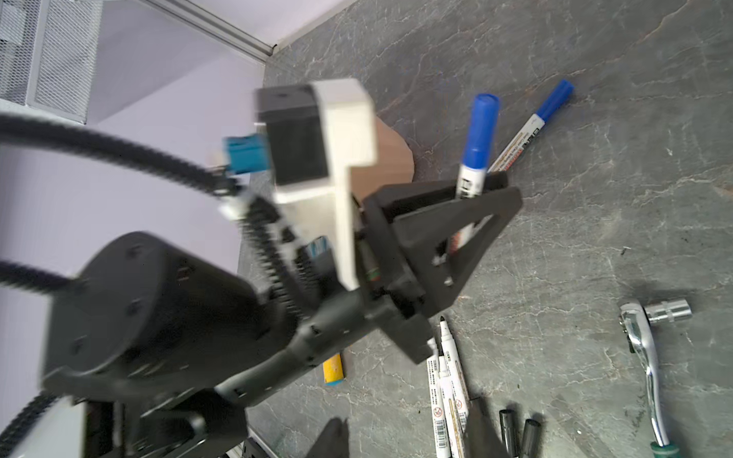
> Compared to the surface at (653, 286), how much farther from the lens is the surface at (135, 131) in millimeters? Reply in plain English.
Subtracting the depth of the surface at (653, 286) from that of the surface at (135, 131) gives 488 mm.
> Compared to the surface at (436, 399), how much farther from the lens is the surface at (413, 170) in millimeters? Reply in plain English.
Subtracting the depth of the surface at (436, 399) from that of the surface at (413, 170) gives 77 mm.
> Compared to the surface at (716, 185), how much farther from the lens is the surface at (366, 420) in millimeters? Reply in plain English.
Subtracting the depth of the surface at (716, 185) from that of the surface at (366, 420) gives 222 mm.
